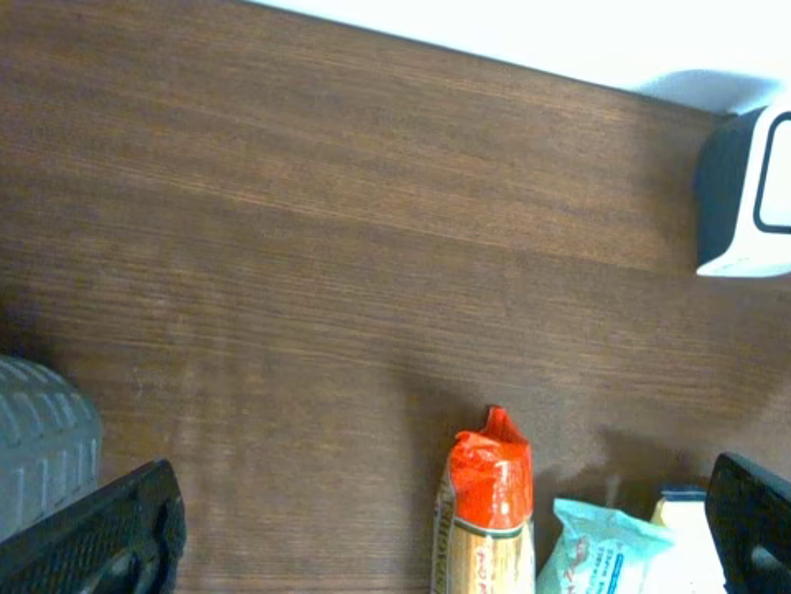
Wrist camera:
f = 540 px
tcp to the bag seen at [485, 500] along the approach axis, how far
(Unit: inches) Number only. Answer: 6.8
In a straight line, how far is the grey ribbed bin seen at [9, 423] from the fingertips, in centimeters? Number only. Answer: 23.5
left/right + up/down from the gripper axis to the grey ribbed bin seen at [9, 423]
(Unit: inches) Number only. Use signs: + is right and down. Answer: -7.5, +3.1
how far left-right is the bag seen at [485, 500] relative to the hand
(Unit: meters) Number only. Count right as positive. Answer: +0.023
